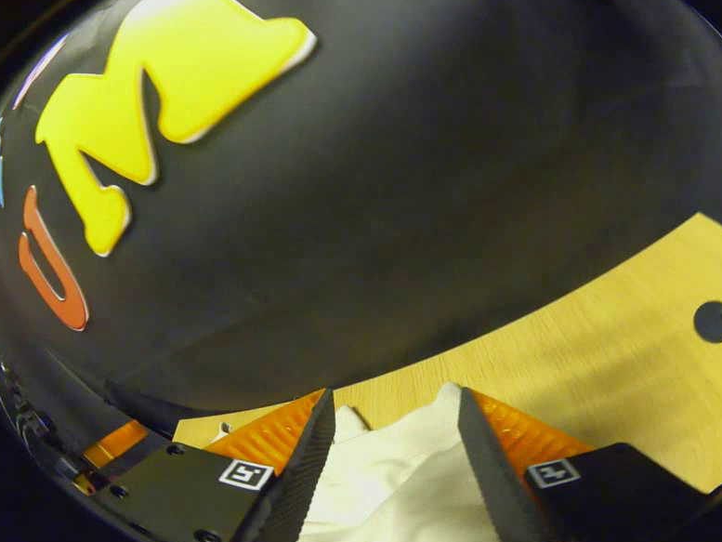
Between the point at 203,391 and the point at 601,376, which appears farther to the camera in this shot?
the point at 203,391

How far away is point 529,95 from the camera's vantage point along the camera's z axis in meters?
0.169

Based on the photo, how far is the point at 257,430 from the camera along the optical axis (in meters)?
0.096

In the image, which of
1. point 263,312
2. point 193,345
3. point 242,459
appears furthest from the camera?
point 193,345

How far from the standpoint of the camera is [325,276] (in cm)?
28.0

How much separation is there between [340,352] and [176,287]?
0.713 feet

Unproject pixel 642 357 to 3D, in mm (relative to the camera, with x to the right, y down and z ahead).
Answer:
(236, 85, 158)

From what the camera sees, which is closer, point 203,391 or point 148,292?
point 148,292

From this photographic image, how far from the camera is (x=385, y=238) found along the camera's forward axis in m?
0.253

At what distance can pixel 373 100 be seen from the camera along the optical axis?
187 mm

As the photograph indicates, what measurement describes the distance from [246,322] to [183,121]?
250 millimetres

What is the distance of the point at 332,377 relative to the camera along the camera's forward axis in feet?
1.239

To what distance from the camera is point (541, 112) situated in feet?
0.579

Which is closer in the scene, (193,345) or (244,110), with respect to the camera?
(244,110)

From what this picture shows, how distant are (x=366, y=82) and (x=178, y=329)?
0.389m

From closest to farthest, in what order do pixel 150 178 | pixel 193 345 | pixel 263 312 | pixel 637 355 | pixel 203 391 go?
pixel 637 355, pixel 150 178, pixel 263 312, pixel 193 345, pixel 203 391

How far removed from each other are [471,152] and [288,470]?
24.5 cm

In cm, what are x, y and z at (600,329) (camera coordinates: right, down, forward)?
(22.5, 6.4, 21.0)

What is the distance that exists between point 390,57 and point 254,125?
0.119 m

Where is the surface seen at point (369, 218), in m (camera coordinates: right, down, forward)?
(0.006, -0.049, 0.243)

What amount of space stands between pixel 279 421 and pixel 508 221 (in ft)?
0.790

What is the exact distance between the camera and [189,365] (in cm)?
39.1

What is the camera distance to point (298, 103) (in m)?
0.190
